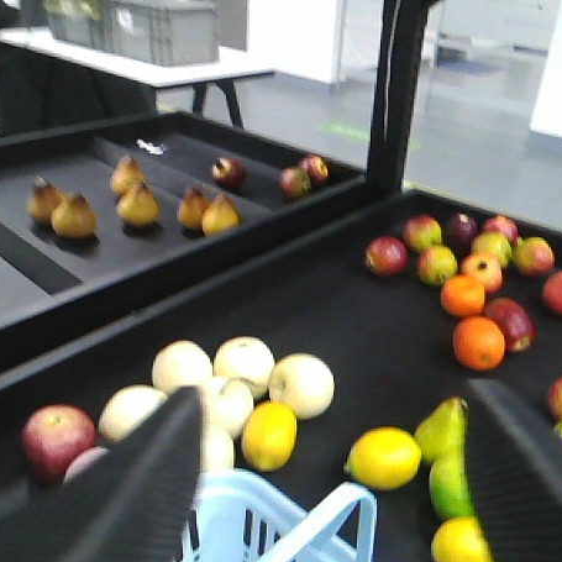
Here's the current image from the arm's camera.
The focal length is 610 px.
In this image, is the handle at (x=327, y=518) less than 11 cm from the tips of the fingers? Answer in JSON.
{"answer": false}

